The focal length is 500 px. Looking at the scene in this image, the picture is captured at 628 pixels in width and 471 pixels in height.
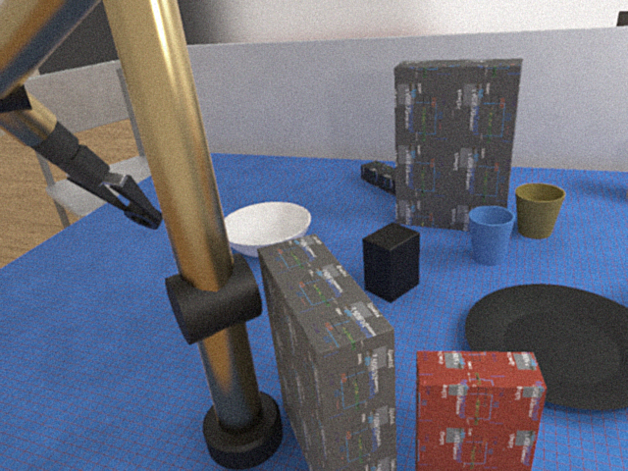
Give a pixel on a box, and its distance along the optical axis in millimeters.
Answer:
[331,358], 348 millimeters

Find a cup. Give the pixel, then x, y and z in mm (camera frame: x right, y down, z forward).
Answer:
(490, 235), at (269, 1, 762)

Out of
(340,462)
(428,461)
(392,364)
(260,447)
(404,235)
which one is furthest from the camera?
(404,235)

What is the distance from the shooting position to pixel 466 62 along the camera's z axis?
79.4 centimetres

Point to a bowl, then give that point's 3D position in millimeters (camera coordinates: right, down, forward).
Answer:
(265, 226), at (-93, -18, 959)

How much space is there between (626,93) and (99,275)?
108.1 cm

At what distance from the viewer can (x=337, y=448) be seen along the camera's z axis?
39.3 cm

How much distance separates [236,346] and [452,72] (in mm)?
558

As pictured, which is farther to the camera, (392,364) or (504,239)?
(504,239)

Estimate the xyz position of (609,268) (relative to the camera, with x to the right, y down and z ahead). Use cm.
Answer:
(45.2, 5.0, 76.3)

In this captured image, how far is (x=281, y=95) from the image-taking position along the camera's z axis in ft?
4.211

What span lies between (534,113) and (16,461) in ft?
3.612

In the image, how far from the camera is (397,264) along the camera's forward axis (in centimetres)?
71.5

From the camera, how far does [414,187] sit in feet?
2.947

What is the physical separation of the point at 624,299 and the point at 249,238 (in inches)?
24.00

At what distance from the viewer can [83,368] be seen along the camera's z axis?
67.3cm

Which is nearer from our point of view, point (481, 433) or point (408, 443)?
point (481, 433)

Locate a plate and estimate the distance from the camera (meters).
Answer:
(559, 340), 0.632 meters

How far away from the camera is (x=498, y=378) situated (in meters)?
0.385

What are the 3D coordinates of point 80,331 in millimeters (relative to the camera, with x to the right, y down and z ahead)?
(-348, 143, 745)

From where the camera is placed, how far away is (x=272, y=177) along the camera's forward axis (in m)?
1.215
